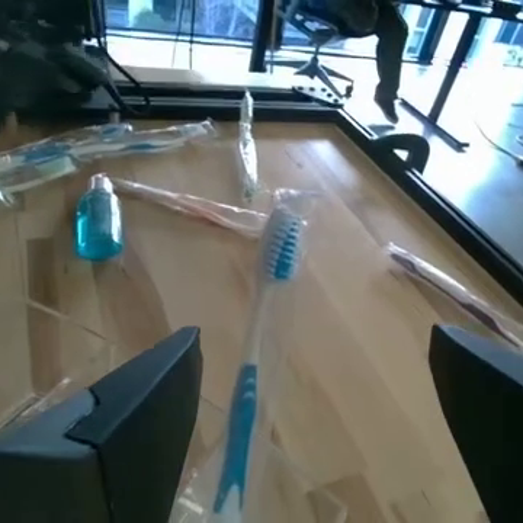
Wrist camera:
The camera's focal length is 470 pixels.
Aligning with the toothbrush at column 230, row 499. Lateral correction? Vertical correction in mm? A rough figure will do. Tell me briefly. Needs 31 mm left and 100 mm down to point at the toothbrush at column 230, row 499.
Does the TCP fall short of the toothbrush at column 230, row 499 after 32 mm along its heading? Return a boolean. true
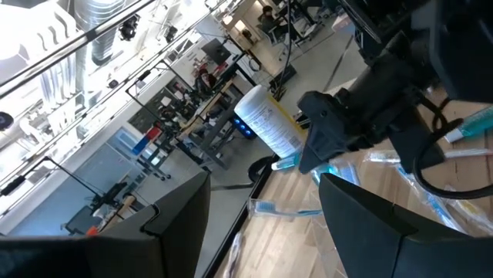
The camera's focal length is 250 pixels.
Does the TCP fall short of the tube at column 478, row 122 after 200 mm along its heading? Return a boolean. true
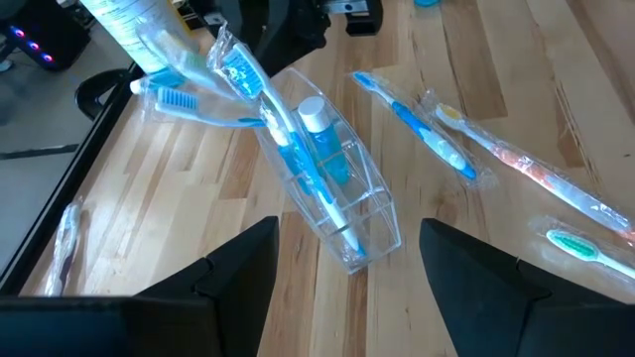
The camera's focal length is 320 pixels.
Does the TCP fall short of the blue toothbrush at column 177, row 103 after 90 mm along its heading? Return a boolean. true
